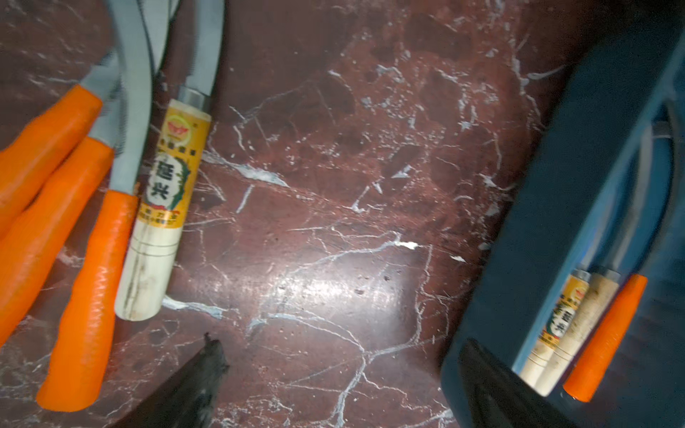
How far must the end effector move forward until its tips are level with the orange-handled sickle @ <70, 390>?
24mm
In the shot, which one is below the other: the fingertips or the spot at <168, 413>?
The spot at <168, 413>
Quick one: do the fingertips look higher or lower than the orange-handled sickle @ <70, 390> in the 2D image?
Higher
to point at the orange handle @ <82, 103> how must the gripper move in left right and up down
141mm to the left / 79mm up
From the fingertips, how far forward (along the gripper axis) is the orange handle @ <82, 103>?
79mm
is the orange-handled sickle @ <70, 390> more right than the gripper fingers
No
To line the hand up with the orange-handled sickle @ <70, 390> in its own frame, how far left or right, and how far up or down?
169mm to the left / 70mm down
